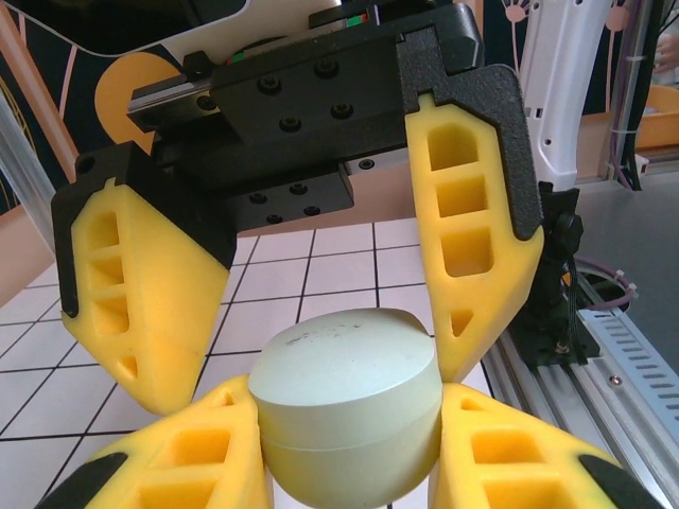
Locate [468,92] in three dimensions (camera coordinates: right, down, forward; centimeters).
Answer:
(3.0, -3.7, 9.5)

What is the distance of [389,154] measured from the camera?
14.8 centimetres

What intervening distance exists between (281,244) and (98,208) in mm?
587

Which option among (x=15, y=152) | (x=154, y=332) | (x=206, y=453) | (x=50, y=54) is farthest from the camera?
(x=15, y=152)

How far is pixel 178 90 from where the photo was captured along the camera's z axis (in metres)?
0.129

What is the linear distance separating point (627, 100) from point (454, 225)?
723 mm

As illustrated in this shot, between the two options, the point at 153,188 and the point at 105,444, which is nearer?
the point at 153,188

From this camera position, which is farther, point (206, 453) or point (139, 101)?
point (139, 101)

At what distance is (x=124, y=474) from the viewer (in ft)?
0.188

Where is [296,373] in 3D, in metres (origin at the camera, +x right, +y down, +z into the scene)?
(-0.008, 0.022, 0.080)

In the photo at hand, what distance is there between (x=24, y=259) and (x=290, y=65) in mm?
835

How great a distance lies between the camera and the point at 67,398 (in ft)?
1.519

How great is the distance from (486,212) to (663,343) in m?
0.433

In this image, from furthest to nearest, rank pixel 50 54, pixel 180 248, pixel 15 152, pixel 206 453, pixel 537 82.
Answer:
pixel 15 152
pixel 50 54
pixel 537 82
pixel 180 248
pixel 206 453

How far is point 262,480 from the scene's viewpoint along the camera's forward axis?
0.071 meters

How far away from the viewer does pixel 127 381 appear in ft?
0.355

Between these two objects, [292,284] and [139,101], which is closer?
[139,101]

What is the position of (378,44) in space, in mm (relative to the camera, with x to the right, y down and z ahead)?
(10, -54, 105)

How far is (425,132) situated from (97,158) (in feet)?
0.310

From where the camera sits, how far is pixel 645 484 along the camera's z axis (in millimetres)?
296

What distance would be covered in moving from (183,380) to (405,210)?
27.07 inches

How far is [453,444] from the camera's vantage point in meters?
0.066

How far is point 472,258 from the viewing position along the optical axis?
9.9cm
